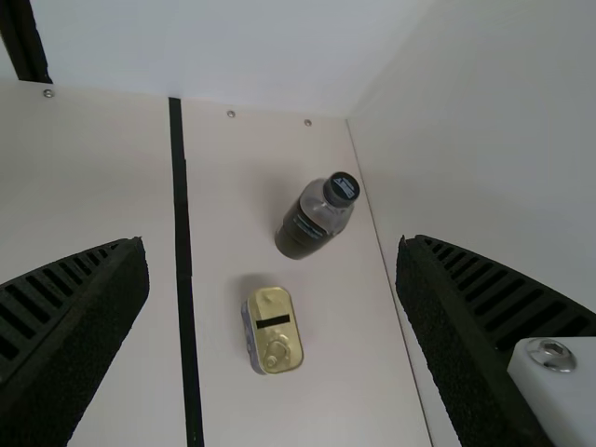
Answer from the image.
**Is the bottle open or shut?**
Shut

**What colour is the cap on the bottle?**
Black

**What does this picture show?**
A dark bottle and a small tin with a pale yellow top sit on a white surface, with two ribbed black gripper fingers at the sides.

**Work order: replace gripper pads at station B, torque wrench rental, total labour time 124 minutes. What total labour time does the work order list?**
124 minutes

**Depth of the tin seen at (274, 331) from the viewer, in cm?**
approximately 44 centimeters

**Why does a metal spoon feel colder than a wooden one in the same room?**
Metal conducts heat away from your hand faster than wood does.

